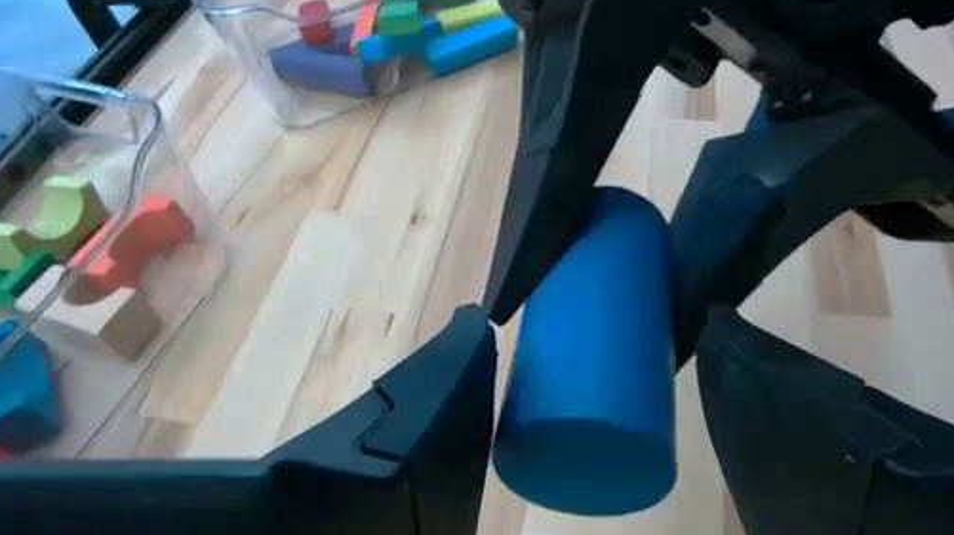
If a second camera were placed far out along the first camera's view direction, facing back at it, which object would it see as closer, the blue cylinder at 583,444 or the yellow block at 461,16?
the yellow block
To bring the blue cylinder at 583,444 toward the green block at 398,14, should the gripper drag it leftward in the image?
yes
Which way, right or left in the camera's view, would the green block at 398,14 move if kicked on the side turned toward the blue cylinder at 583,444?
left
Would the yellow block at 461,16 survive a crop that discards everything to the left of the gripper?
no
